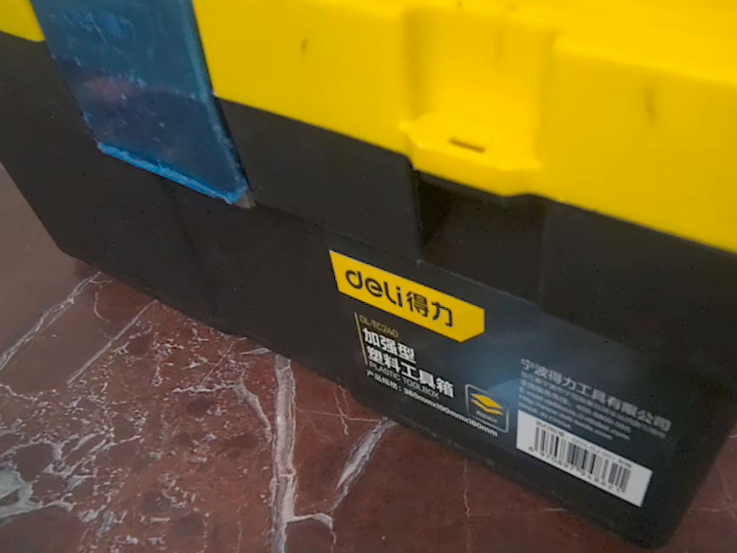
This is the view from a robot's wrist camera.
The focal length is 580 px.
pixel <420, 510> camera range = 8.1 in
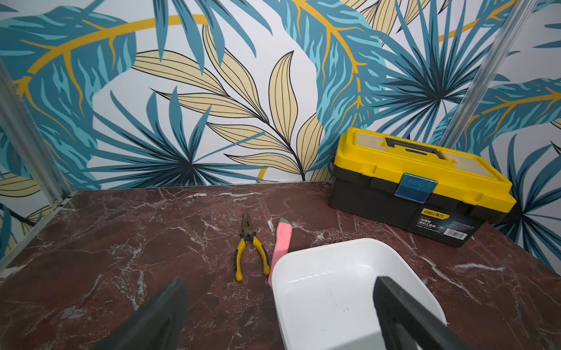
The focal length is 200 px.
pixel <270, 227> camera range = 18.4 in
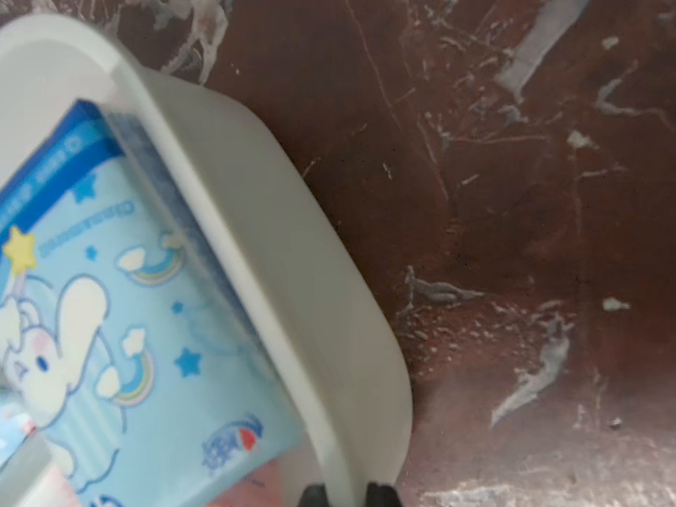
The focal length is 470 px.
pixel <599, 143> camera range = 4.6 in
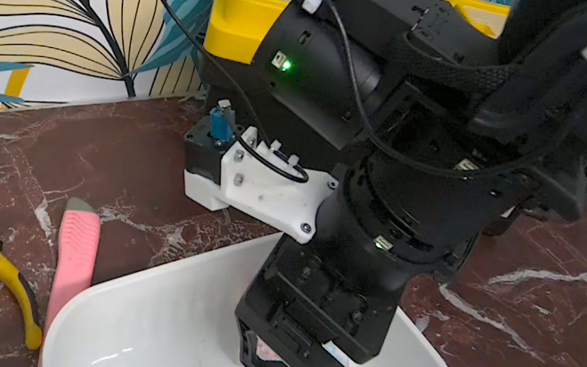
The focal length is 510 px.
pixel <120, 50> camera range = 22.9 in
